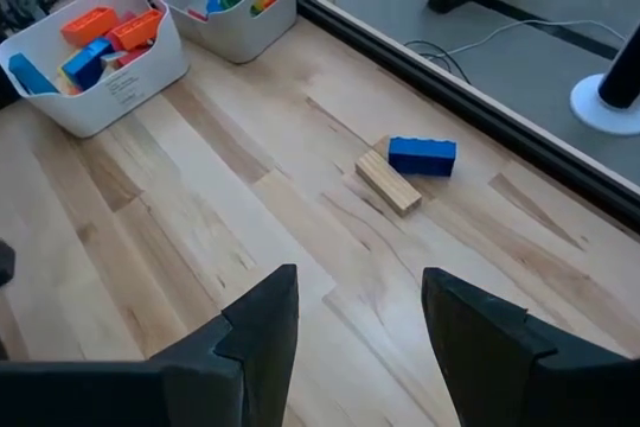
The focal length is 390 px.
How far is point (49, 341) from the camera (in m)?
0.364
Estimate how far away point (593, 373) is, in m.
0.047
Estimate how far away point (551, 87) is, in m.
1.497
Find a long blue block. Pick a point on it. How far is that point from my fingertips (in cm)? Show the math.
Where the fingertips would meet: at (362, 281), depth: about 10.9 cm
Long blue block: at (418, 155), depth: about 37.2 cm
Ahead = object depth - fingertip depth = 37.2 - 10.9 = 26.3 cm
Right of the fingertips: about 8.1 cm
Down from the fingertips: about -7.7 cm
Distance = sqrt(ahead^2 + right^2 + down^2) = sqrt(26.3^2 + 8.1^2 + (-7.7)^2) = 28.6 cm
